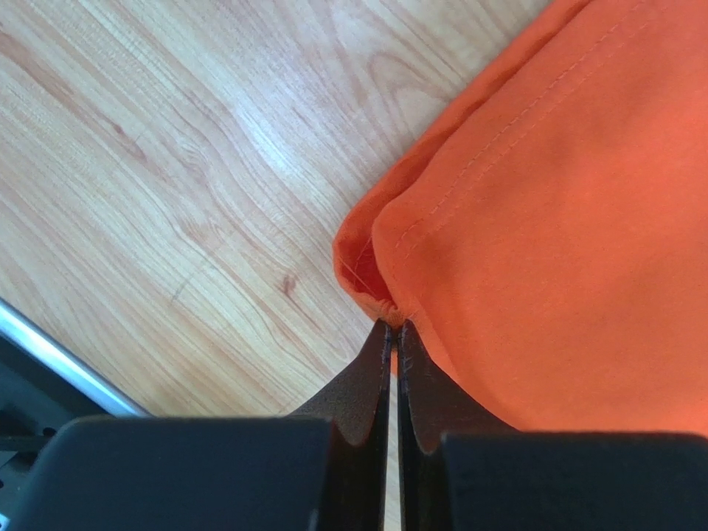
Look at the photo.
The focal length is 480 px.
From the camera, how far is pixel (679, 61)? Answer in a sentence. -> It's 141 mm away.
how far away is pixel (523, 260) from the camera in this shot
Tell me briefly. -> 169 mm from the camera.
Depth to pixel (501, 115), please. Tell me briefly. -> Approximately 152 mm.
